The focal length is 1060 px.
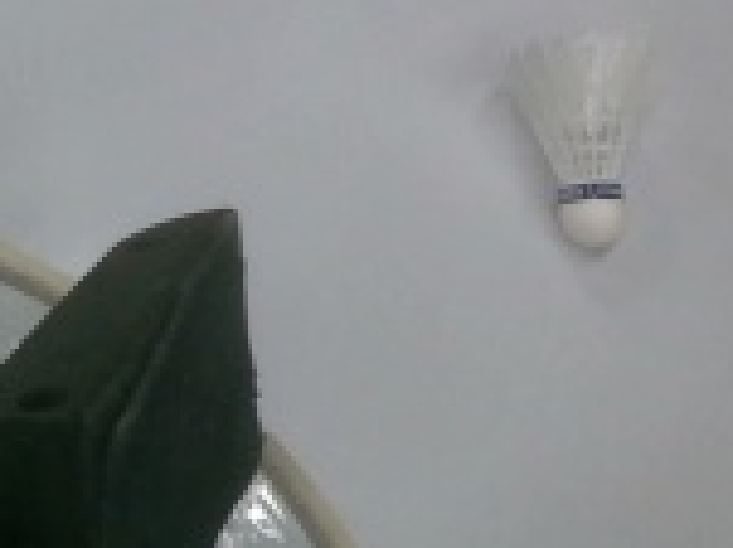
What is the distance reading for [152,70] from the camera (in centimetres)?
40.0

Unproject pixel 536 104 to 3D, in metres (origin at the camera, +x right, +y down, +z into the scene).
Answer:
(0.068, -0.068, 0.411)

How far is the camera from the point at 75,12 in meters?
0.40

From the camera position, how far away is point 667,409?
40.2 cm

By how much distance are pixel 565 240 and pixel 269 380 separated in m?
0.14

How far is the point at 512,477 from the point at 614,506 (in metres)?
0.04

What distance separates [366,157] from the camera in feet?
1.34

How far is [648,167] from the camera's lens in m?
0.45

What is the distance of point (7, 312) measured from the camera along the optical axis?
35.1 centimetres

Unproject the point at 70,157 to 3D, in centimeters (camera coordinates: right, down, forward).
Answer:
(-10.2, -4.1, 37.8)

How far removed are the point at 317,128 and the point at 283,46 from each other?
0.127ft

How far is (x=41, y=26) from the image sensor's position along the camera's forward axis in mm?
396

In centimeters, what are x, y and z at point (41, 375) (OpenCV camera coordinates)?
(-2.2, 0.7, 7.5)

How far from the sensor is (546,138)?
413 mm

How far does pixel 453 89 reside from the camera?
43.4cm
